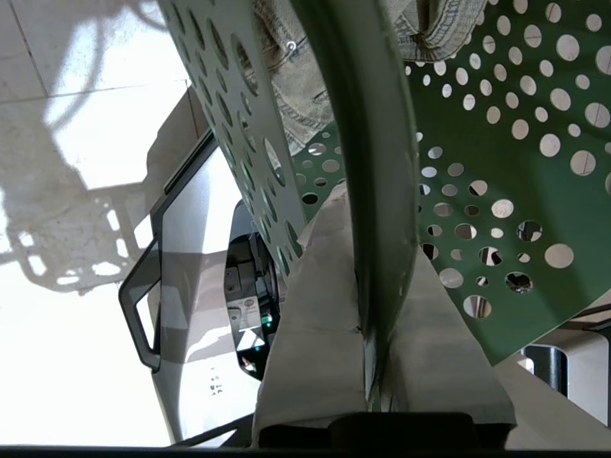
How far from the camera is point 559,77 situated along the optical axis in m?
0.243

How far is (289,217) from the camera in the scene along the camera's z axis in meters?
0.166

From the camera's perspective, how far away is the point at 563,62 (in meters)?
0.238

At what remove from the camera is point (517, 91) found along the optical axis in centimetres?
26.3
